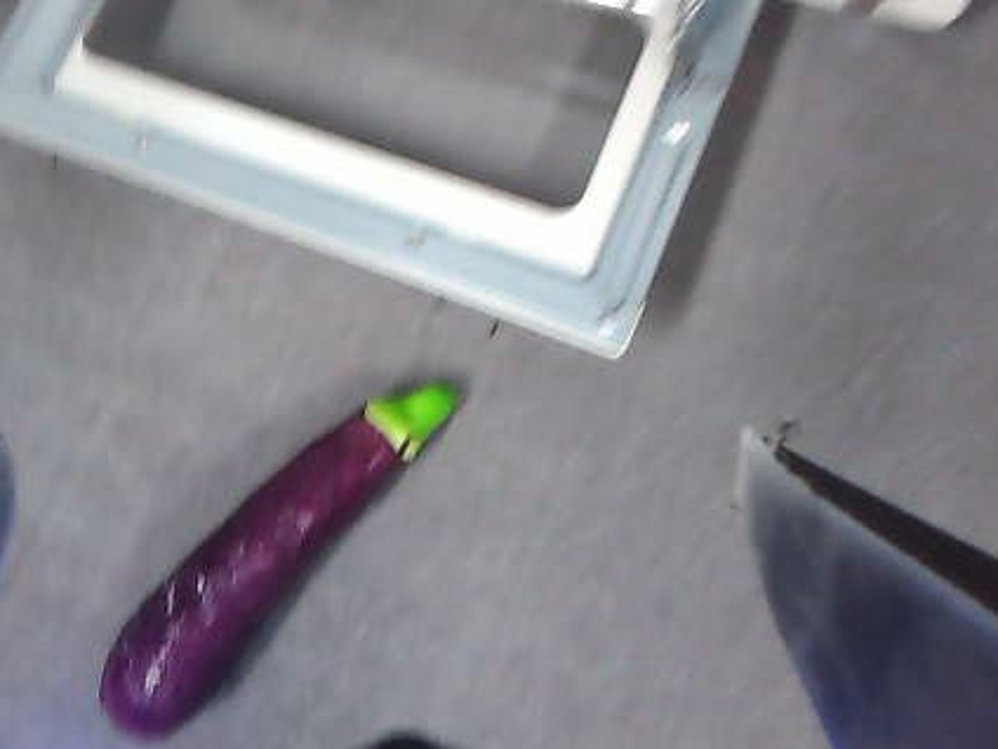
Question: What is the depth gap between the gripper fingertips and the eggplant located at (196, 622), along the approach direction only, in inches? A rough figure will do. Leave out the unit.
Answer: 8

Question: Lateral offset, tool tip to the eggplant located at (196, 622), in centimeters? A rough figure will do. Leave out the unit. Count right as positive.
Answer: -7

